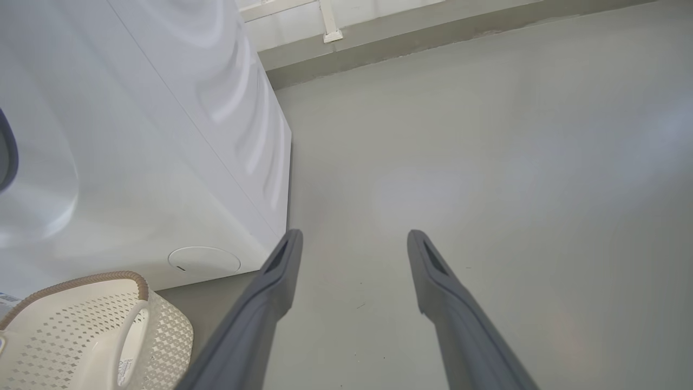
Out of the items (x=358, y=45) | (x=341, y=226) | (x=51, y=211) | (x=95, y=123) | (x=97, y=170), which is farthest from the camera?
(x=358, y=45)

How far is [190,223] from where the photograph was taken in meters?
0.341

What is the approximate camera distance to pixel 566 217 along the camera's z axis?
39.2 centimetres

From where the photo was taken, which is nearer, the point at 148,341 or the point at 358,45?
the point at 148,341

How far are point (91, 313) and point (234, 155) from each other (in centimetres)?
38.4

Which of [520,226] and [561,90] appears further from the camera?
[561,90]

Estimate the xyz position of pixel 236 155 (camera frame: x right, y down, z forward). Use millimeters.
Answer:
(-155, -54, 373)

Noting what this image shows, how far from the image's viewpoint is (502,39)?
775mm

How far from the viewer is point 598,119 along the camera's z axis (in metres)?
0.494

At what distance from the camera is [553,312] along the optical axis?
31.8 cm

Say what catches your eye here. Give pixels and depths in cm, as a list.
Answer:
- washing machine (135,135): 23.9 cm

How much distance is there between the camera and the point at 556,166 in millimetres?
454

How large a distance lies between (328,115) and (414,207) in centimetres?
38.7

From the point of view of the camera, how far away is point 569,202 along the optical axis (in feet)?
1.329

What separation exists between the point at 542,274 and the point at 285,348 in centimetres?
36.7

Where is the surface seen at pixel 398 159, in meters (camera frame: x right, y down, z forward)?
(0.109, -0.073, 0.556)

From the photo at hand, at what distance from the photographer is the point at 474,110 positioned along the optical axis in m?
0.598

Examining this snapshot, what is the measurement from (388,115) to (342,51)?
317mm
